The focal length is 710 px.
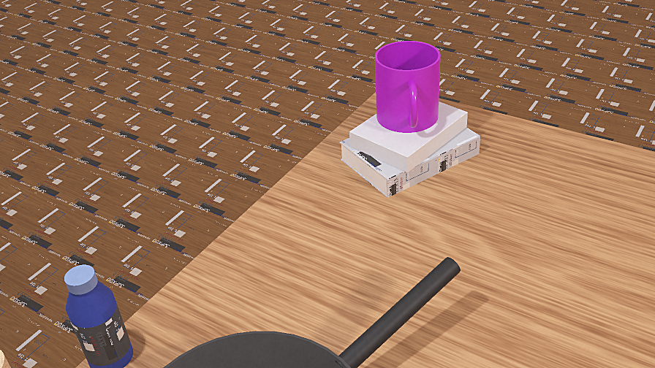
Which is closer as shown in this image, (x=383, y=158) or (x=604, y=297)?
(x=604, y=297)

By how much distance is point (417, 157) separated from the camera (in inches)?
38.59

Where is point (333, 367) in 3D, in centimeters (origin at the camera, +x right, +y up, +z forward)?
(0.6, -18.7, 71.9)

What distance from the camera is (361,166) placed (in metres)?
1.02

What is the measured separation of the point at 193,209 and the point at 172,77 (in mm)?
891

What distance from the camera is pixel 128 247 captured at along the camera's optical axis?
6.710ft

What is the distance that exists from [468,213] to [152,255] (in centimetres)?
127.8

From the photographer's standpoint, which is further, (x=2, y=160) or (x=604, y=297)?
(x=2, y=160)

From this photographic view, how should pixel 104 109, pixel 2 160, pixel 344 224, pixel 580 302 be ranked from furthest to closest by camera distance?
pixel 104 109 → pixel 2 160 → pixel 344 224 → pixel 580 302

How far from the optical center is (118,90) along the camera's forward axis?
2.80 metres

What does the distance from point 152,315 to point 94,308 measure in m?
0.13

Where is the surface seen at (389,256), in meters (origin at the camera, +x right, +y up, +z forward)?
(0.078, -0.092, 0.894)

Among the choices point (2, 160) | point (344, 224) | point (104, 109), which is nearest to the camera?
point (344, 224)

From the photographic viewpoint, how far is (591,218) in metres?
0.93

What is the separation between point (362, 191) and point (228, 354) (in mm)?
343

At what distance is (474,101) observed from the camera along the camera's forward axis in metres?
2.56

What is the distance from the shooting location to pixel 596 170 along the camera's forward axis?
1.01m

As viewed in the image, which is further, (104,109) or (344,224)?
(104,109)

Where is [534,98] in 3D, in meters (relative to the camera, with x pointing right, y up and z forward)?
(0.747, 0.307, 2.546)

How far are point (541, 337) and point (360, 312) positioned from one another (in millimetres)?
203

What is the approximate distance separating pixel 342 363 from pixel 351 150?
393 mm

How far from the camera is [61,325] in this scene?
1.82 m

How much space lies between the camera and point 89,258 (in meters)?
2.02
